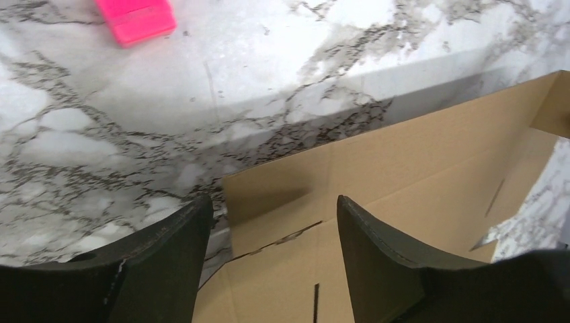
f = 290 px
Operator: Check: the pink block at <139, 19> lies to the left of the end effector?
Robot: Yes
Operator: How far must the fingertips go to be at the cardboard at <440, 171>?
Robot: Around 15.5 cm, I'd say.
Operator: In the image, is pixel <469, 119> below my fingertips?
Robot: No.
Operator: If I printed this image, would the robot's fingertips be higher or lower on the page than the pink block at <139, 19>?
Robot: The robot's fingertips are lower in the image.
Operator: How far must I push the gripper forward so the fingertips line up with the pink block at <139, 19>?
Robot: Approx. 4.0 cm.
